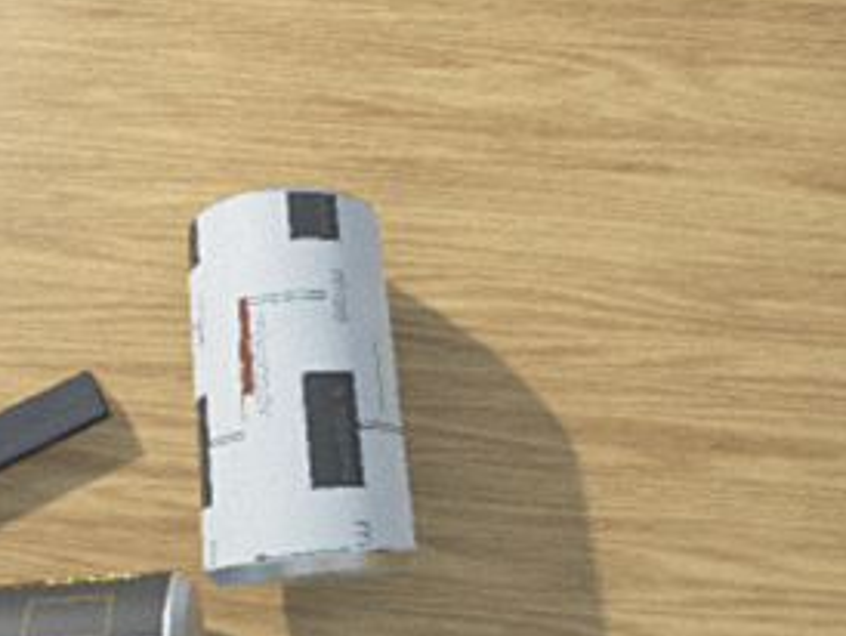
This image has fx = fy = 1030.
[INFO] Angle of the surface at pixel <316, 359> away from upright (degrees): 76
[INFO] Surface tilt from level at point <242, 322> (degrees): 25
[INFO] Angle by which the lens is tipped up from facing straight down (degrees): 16
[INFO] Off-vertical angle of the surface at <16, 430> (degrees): 89
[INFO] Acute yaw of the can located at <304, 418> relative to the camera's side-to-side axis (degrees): 83
